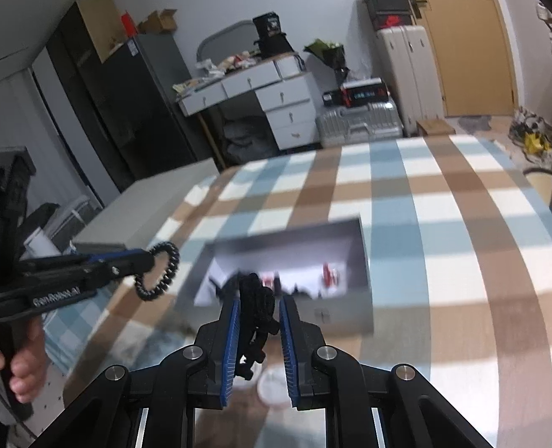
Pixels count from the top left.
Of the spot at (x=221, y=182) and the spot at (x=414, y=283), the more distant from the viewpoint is the spot at (x=221, y=182).
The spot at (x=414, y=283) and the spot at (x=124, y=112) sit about two hundred forty-four centimetres from each other.
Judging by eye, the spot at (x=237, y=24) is one hundred fifty-six centimetres from the camera.
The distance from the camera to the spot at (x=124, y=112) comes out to one hundred eighty-six centimetres.
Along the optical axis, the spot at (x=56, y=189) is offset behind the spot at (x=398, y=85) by one hundred eleven centimetres.
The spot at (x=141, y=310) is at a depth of thirty-three centimetres.
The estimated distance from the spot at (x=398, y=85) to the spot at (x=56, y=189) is three hundred sixty-one centimetres.
